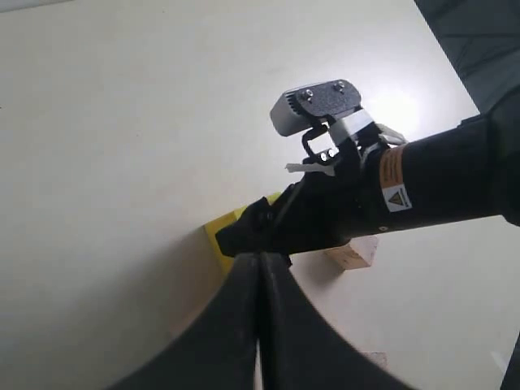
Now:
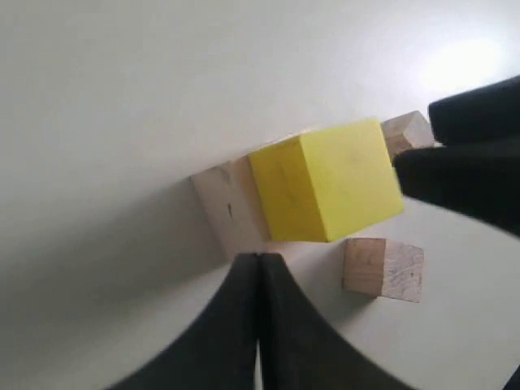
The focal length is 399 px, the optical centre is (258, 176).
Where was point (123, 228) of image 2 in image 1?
out of view
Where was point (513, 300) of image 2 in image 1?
[467, 368]
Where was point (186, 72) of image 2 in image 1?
[154, 230]
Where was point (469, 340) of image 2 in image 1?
out of view
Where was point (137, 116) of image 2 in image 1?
[114, 284]
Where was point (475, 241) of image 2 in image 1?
[425, 322]
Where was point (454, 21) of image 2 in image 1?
hidden
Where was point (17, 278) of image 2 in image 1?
out of view
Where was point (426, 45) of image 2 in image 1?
hidden
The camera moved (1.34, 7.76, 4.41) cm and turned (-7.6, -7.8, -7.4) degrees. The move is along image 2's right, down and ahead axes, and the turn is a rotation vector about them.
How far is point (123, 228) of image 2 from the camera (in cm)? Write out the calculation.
Same point in image 1: out of view, so can't triangulate
Depth by eye ≈ 29.4 cm
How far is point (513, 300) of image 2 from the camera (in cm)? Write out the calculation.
Same point in image 1: (467, 368)
Lens distortion: small
Corrected for the turn = (467, 368) rotated by (7.6, 7.8, 7.4) degrees = (502, 347)
Shift in y = 347 - 300 = 47 px
Pixels from centre = 347 - 176 = 171 px
Depth = (focal length · move down - pixels from centre · move ahead) / shift = (399 · 7.76 - 171 · 4.41) / 47 = (3096.24 - 754.11) / 47 = 2342.13 / 47 = 49.8 cm
